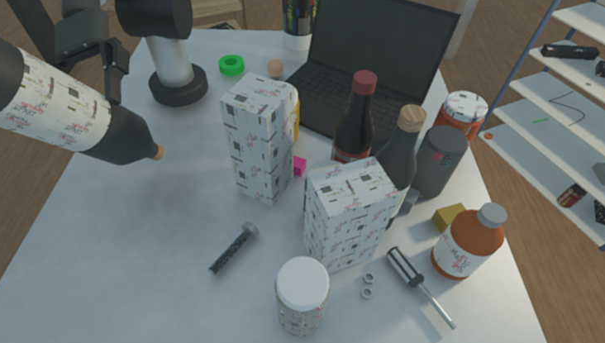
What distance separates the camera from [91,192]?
0.594 m

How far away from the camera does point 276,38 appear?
3.060ft

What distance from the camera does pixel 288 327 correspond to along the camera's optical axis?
429 mm

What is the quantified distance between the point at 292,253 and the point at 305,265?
0.469 feet

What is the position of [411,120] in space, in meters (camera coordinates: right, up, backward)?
(0.124, 0.058, -0.391)

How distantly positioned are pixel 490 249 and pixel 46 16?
2.432m

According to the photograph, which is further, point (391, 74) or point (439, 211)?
point (391, 74)

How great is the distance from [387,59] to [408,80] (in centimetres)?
6.6

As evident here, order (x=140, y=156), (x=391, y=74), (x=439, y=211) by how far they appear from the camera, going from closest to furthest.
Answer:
(x=140, y=156), (x=439, y=211), (x=391, y=74)

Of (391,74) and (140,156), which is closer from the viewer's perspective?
(140,156)

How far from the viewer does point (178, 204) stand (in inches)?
22.93

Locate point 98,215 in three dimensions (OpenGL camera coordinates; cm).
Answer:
(-34.8, -7.5, -56.4)

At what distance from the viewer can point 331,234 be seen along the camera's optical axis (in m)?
0.409

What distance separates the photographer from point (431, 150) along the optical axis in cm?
52.3

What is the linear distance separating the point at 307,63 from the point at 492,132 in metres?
1.404

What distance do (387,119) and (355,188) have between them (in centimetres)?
36.1

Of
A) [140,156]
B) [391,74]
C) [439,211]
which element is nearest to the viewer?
[140,156]

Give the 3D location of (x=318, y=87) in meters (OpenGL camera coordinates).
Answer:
(0.037, 0.193, -0.779)

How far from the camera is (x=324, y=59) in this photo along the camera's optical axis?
0.822 m

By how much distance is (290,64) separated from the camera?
0.855m

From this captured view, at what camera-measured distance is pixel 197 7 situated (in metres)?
2.186

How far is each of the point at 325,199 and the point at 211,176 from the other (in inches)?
12.13
